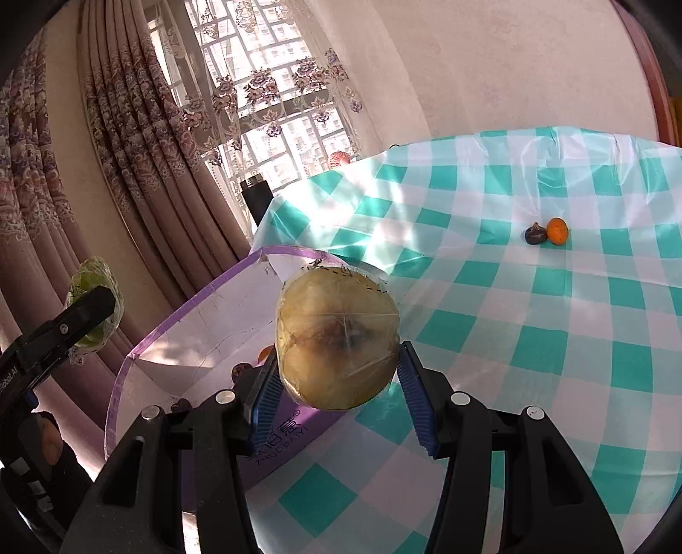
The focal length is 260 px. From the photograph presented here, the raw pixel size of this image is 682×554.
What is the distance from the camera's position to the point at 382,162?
1.784 ft

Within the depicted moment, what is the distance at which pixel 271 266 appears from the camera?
0.41m

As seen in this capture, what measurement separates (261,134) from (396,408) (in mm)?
1158

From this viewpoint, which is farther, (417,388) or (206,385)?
(206,385)

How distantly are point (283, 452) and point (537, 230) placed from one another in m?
0.45

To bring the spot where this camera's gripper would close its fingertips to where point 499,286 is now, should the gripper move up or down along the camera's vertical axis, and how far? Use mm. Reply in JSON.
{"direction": "up", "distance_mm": 32}

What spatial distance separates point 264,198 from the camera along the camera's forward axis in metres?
0.55

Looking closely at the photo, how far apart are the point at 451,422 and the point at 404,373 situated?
0.120ft

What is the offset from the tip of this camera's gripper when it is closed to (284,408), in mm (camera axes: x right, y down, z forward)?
(-48, 65, 61)

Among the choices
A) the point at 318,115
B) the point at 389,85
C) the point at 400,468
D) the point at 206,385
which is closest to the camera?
the point at 400,468

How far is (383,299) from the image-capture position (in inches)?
4.39

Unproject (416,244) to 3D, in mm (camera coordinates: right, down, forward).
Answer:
(120, -62, 419)

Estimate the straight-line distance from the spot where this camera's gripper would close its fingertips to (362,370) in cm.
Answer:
3.0

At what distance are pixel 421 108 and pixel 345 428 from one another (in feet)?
3.13

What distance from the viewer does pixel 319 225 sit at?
44.6cm

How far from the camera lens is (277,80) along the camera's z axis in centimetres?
89.7

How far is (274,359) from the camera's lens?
9.9 cm

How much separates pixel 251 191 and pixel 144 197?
482 millimetres

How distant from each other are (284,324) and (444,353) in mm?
213

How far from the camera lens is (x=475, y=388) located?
8.11 inches

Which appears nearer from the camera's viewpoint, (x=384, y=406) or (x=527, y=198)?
(x=384, y=406)

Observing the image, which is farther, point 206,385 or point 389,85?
point 389,85

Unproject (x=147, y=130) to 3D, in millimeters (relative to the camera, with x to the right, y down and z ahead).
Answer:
(-637, -494, 566)

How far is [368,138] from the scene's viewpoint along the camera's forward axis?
112.0cm

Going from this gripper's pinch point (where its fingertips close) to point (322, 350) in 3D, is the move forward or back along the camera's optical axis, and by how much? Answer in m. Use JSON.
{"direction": "back", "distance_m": 0.035}

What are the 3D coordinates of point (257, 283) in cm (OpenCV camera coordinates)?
(-13.9, 0.1, 41.1)

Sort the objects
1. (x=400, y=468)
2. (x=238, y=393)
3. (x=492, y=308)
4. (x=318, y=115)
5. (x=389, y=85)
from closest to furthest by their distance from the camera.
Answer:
(x=238, y=393) < (x=400, y=468) < (x=492, y=308) < (x=389, y=85) < (x=318, y=115)
